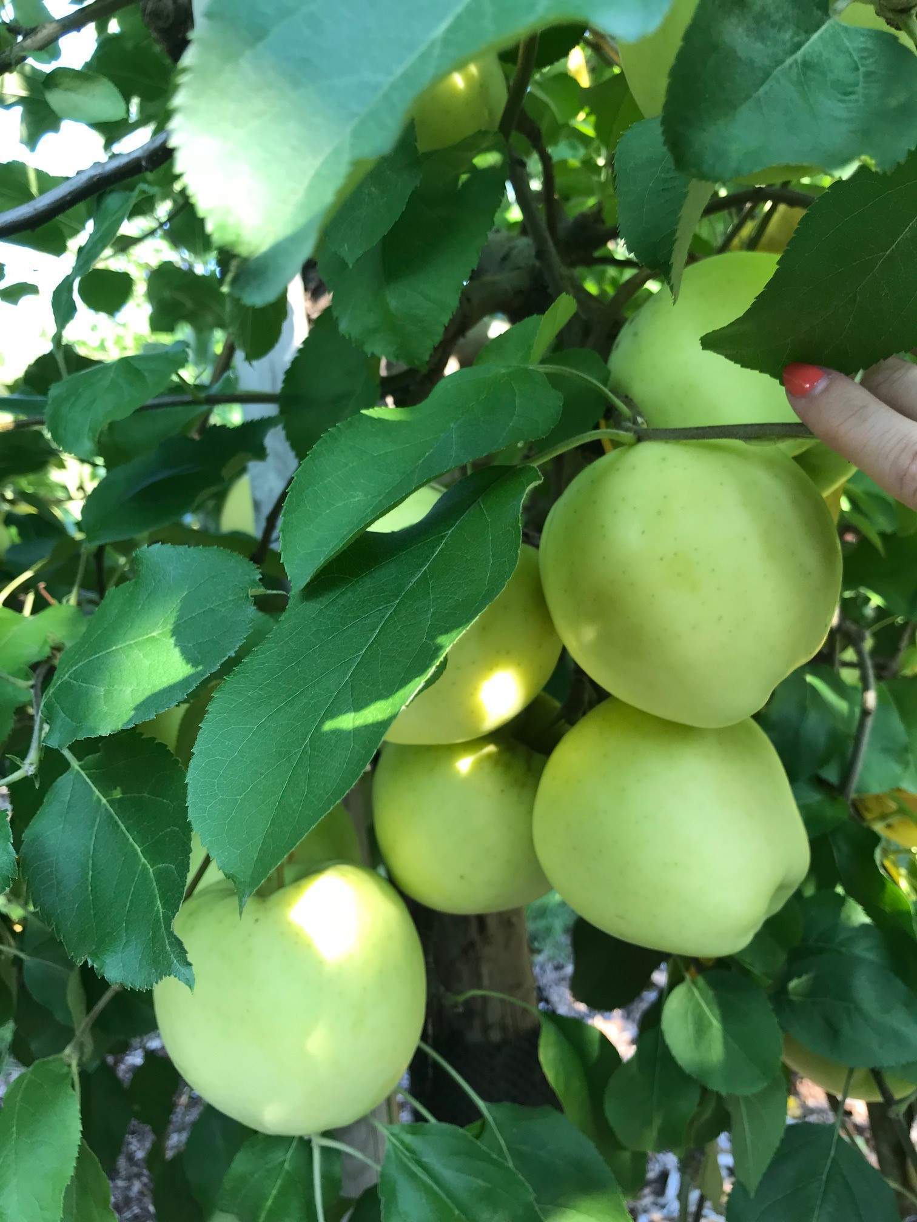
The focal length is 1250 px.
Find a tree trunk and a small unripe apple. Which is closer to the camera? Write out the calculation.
Tree trunk: pixel (480, 1019), depth ≈ 60.0 cm
Small unripe apple: pixel (691, 577), depth ≈ 32.4 cm
Comparison: 32.4 < 60.0
Closer to the camera: small unripe apple
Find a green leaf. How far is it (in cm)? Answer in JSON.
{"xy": [346, 672], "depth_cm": 27.5}
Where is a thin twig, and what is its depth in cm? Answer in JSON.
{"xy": [865, 707], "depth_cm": 49.6}
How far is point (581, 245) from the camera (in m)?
0.486
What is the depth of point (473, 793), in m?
0.422
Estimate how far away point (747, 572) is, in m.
0.325
